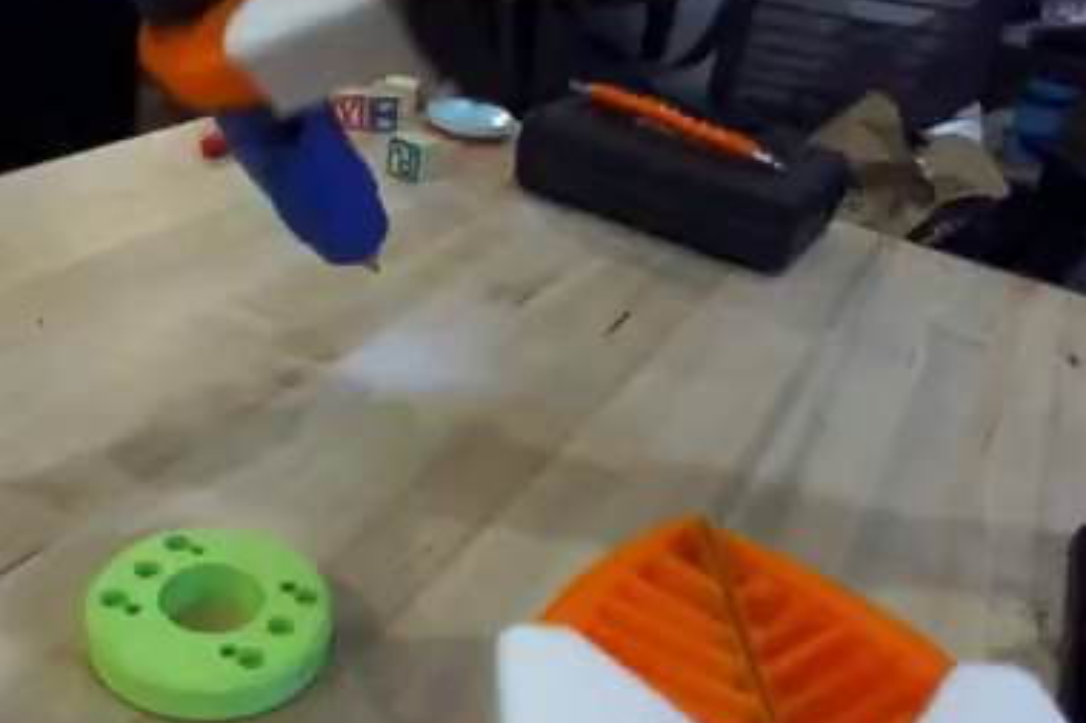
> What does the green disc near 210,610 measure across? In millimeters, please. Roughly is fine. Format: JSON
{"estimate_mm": 84}
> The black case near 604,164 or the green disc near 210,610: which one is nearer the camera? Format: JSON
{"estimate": "green disc"}
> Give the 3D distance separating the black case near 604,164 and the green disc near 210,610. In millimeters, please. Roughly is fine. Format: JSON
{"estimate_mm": 534}
